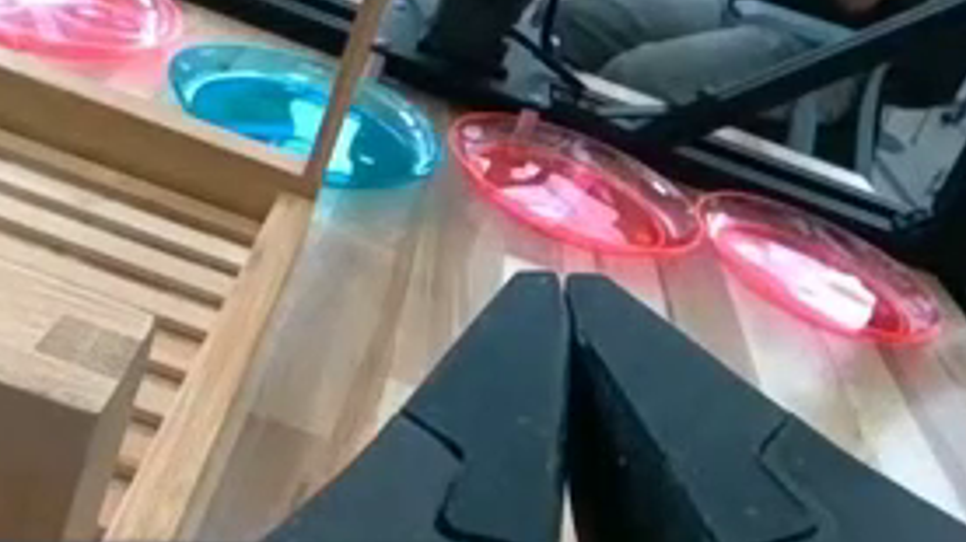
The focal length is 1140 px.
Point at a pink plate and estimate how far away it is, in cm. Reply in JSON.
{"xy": [582, 194], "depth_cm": 67.4}
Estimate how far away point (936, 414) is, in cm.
58.7
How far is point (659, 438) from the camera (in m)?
0.07
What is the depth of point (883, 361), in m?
0.62
